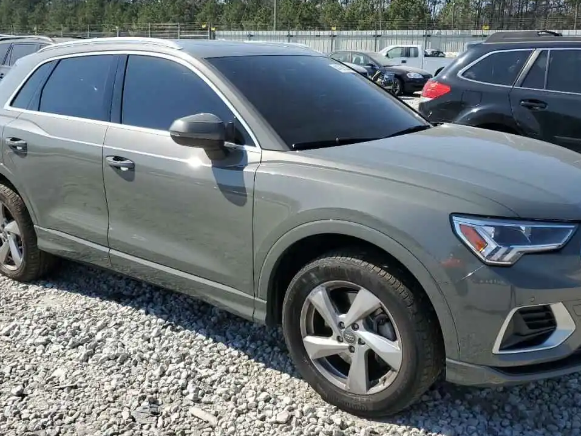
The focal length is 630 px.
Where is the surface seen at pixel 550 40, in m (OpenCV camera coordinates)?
(2.77, -1.88, 6.65)

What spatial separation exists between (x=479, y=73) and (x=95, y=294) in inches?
187

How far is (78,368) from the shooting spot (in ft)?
11.5

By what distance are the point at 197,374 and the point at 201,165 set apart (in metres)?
1.14

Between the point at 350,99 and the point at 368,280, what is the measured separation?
56.3 inches

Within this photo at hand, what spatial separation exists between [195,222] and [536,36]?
5245 mm

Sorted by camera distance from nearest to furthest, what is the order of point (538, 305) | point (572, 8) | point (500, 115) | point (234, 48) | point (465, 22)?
point (538, 305), point (234, 48), point (500, 115), point (465, 22), point (572, 8)

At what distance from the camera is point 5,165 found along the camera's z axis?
14.7 ft

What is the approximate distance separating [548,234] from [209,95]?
189 cm

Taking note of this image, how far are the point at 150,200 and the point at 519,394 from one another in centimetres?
222

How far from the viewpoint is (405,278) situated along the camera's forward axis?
107 inches

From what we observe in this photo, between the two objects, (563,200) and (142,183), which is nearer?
(563,200)

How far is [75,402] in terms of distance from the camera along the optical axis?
10.4 ft

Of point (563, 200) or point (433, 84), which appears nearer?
point (563, 200)

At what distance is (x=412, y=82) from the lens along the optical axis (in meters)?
21.9

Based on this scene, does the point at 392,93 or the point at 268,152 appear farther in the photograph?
the point at 392,93

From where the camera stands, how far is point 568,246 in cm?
255

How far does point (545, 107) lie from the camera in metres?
6.42

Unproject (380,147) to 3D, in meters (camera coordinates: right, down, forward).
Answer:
(0.46, -0.36, 3.20)

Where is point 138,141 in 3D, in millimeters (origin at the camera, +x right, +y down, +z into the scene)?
(-877, -444, 3638)

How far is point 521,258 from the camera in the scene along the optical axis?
2512 mm

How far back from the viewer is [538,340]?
2599 millimetres

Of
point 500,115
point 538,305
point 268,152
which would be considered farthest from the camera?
point 500,115
